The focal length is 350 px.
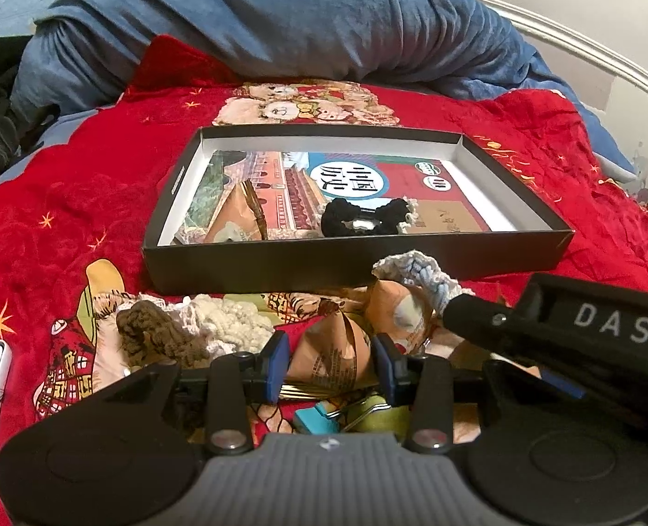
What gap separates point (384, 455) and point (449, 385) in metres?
0.033

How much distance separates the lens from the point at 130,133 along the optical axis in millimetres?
397

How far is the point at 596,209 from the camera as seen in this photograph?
347 mm

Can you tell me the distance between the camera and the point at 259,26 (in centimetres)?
53.4

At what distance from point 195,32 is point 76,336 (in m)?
0.585

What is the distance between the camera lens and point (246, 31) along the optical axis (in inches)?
21.25

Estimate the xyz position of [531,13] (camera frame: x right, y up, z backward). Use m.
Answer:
(0.737, 0.888, -0.818)

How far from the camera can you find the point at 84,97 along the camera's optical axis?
0.501 m

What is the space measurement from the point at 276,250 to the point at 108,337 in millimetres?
116

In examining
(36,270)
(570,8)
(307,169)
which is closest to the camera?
(36,270)

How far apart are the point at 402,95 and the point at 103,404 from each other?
2.403ft

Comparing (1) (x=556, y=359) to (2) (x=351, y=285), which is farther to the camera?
(2) (x=351, y=285)

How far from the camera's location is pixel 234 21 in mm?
520

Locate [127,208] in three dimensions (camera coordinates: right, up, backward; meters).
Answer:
(-0.172, 0.047, -0.265)

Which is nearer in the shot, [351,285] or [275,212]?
[351,285]

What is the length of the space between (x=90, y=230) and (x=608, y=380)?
324mm

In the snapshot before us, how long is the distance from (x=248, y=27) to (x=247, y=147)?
0.366 metres

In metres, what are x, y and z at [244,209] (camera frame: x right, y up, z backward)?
(-0.049, 0.033, -0.206)

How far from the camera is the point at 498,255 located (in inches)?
9.05

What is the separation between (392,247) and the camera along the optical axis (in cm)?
20.8

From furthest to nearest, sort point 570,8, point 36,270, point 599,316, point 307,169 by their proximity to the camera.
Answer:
point 570,8
point 307,169
point 36,270
point 599,316

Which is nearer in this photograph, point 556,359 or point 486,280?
point 556,359

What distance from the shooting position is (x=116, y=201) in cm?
27.0
